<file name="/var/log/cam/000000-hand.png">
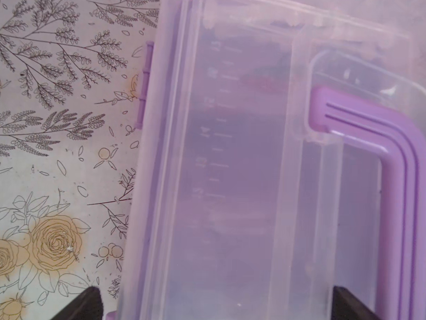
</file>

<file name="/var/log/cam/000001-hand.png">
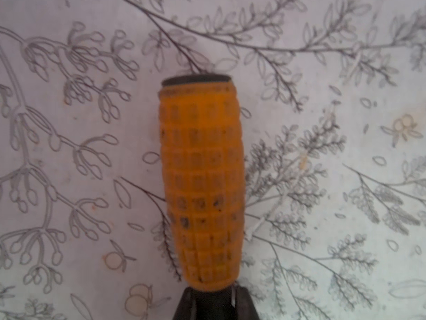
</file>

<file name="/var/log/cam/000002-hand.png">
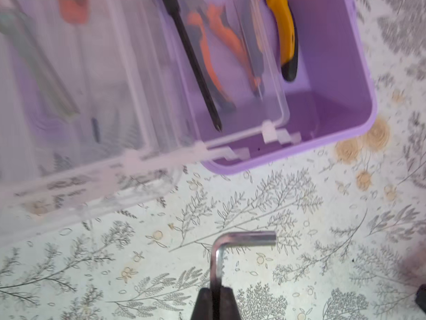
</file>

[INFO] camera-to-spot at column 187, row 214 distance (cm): 23.5
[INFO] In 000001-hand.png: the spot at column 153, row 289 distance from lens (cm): 9.7
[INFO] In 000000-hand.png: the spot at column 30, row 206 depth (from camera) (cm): 19.2
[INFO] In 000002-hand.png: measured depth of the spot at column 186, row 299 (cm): 22.8
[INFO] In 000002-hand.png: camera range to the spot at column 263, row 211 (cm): 24.7
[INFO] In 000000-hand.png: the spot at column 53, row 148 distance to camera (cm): 19.8
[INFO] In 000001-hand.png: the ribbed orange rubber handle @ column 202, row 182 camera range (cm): 6.7
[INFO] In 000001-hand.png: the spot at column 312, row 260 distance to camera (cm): 10.1
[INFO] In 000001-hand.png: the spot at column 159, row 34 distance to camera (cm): 8.6
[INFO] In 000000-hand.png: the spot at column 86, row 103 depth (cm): 20.5
